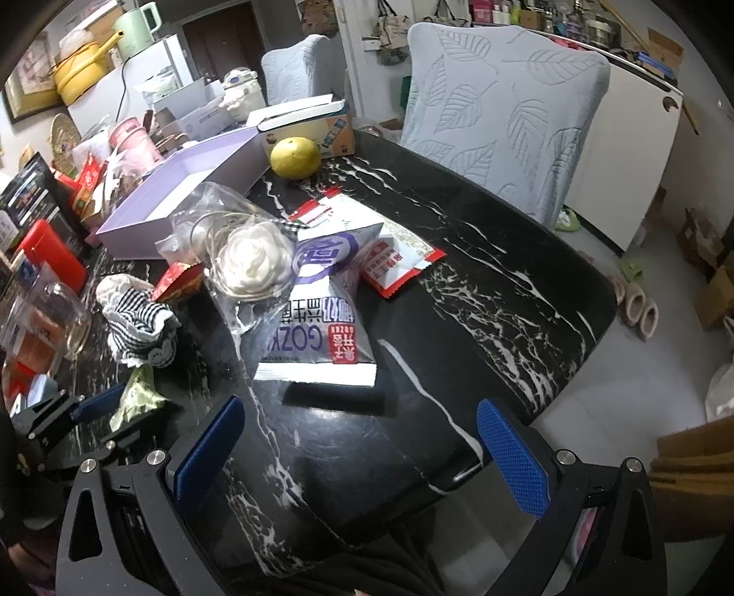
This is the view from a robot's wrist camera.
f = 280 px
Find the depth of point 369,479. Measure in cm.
about 12.6 cm
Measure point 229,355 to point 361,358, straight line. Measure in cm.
about 10.4 cm
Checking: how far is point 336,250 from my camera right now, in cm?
about 15.5 cm
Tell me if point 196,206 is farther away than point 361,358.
yes
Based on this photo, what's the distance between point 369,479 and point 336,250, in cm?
about 12.5 cm
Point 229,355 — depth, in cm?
about 18.0 cm
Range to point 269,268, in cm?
about 19.4 cm
